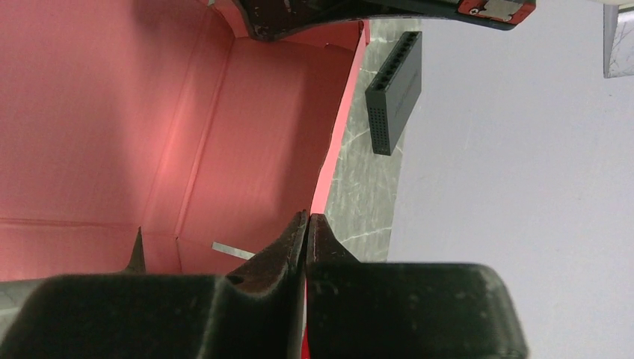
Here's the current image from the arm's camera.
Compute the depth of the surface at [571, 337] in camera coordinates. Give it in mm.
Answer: 530 millimetres
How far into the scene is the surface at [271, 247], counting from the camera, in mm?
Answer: 98 millimetres
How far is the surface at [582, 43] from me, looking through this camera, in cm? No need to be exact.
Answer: 46 centimetres
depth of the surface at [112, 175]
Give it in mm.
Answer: 142 millimetres
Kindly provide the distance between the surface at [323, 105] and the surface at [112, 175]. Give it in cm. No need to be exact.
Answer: 10 centimetres
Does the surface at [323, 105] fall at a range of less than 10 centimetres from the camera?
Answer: no
